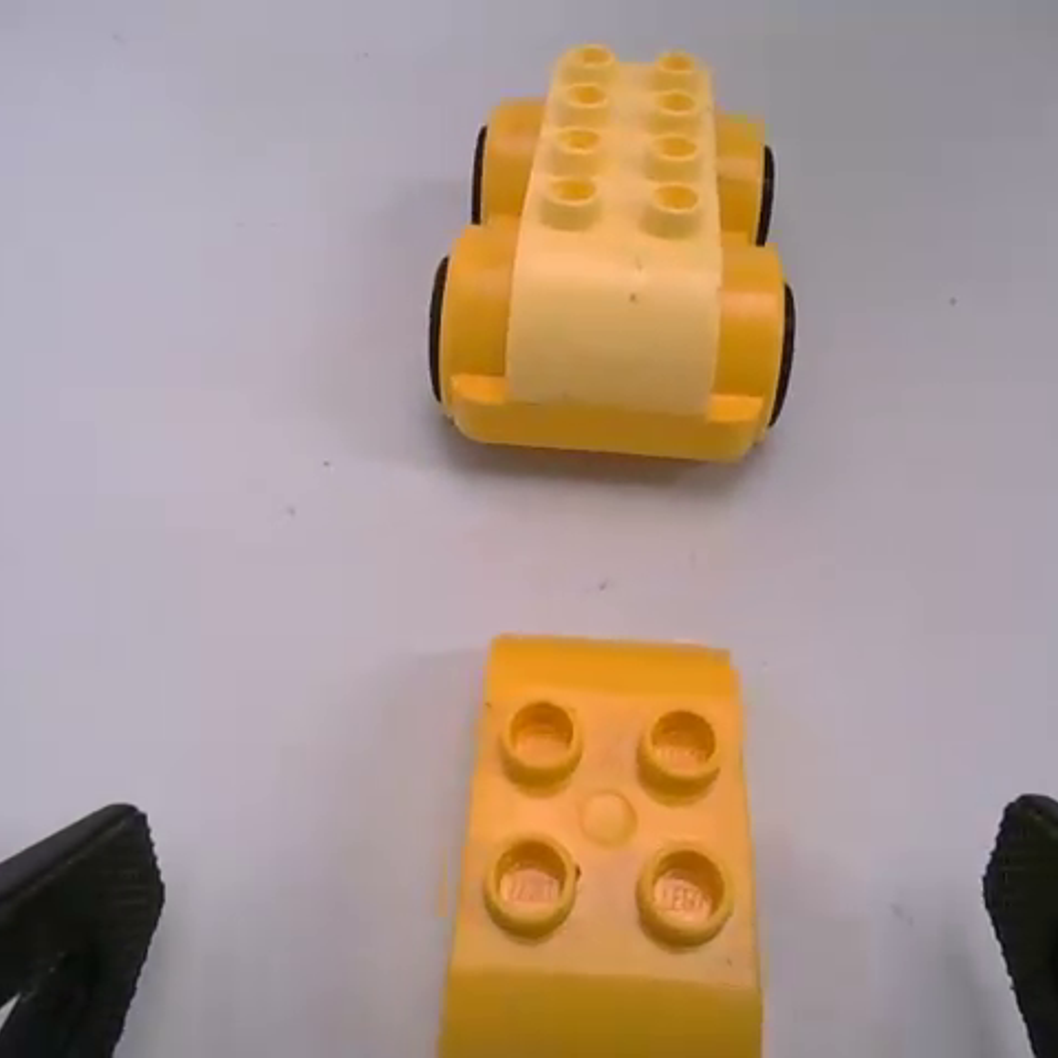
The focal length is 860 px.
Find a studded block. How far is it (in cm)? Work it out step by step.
Pixel: (605, 847)
Edge pixels: (463, 846), (752, 846)
Size in pixels = 752 - 463 = 289 px
Physical size ≈ 3.1 cm
Depth = focal length * physical size / size in pixels = 860 * 3.1 / 289 = 9.2 cm
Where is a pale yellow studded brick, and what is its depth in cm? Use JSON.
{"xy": [618, 267], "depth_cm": 13.1}
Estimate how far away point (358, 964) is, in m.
0.104
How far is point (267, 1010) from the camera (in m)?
0.101
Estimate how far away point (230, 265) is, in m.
0.190
